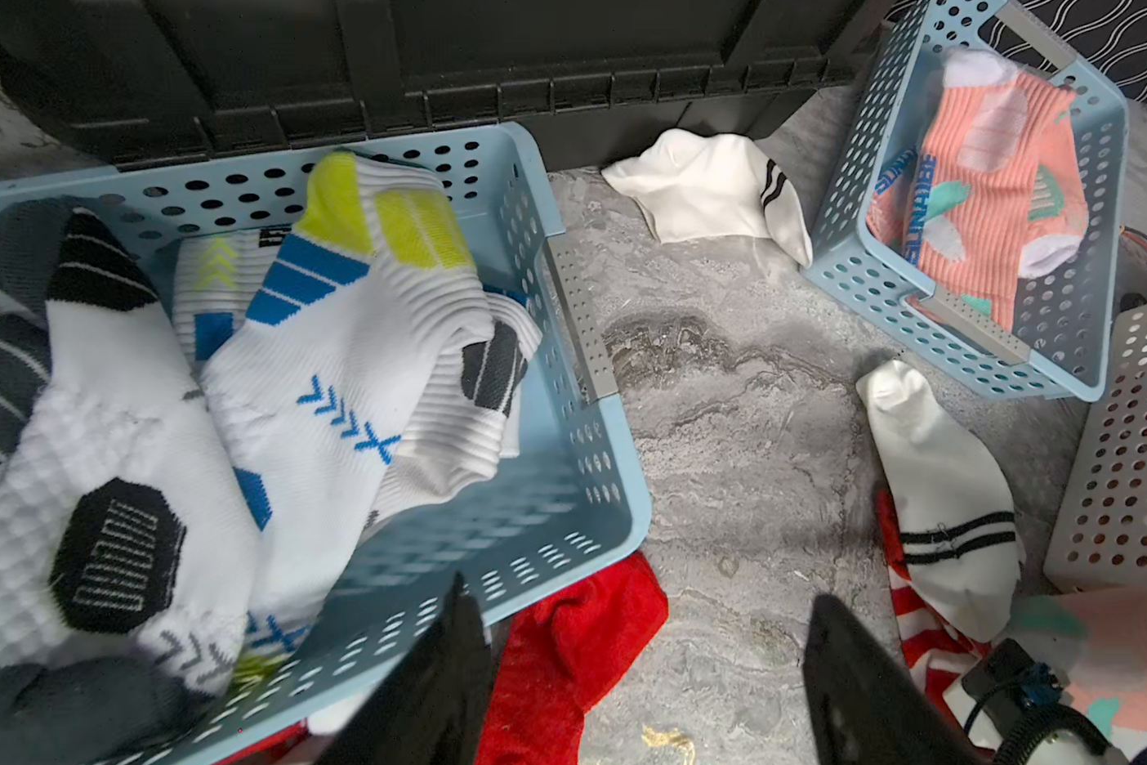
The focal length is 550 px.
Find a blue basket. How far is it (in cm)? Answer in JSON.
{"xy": [1055, 339], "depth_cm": 41.7}
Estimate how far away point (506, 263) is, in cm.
33.9
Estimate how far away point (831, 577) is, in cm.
36.0
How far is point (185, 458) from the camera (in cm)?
20.9
